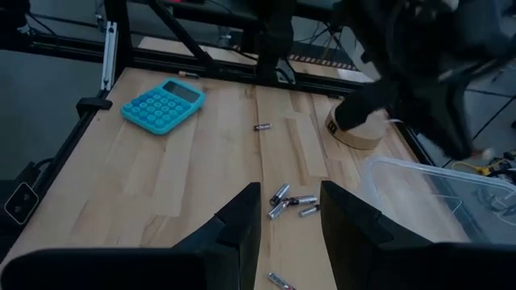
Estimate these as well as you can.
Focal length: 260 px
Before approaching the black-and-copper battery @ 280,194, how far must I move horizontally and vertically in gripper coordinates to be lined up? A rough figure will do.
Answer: It's 2 cm to the right and 18 cm down.
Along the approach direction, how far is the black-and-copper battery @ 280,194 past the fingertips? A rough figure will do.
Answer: Still 30 cm.
